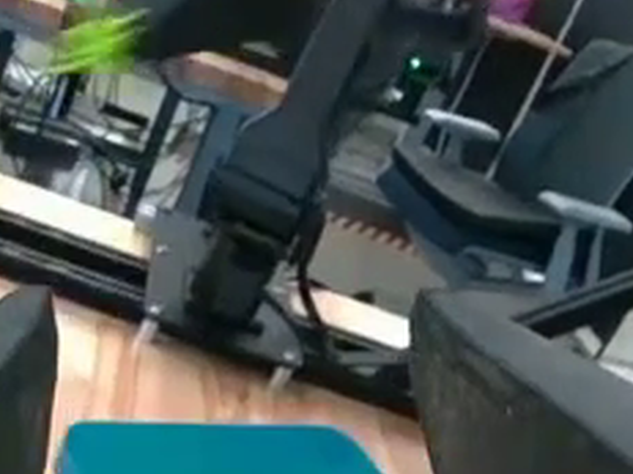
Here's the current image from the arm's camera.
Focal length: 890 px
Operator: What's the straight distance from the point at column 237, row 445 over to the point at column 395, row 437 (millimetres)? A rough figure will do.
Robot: roughly 230 mm
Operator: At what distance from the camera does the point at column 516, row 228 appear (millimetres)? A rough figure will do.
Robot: roughly 2491 mm
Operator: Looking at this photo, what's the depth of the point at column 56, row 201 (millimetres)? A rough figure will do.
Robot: roughly 783 mm
